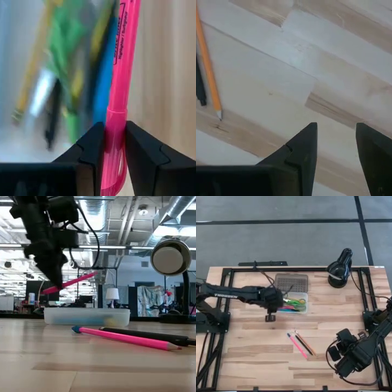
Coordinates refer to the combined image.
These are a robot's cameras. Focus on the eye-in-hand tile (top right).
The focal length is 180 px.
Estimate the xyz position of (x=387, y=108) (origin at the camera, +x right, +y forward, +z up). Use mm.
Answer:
(144, 254, -16)

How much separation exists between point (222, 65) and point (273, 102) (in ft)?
0.281

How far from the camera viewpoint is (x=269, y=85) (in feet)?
0.846

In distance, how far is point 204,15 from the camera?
265 mm

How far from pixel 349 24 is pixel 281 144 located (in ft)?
0.678

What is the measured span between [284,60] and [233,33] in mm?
80

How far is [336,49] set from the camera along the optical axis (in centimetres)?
26.0

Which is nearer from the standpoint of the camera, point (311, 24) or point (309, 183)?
point (309, 183)

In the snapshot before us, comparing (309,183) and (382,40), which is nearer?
(309,183)

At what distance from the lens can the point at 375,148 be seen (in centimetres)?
7.2

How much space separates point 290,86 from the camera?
10.14 inches

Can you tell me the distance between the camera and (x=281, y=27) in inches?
10.35

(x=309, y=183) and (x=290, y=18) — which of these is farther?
(x=290, y=18)

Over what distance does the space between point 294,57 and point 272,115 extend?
3.49 inches

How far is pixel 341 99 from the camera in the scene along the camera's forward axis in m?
0.255

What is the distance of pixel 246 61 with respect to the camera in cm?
26.0

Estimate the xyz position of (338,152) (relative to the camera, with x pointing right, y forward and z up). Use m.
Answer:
(0.066, 0.251, -0.079)

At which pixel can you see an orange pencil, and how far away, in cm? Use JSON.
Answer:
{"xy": [204, 60], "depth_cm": 25.9}
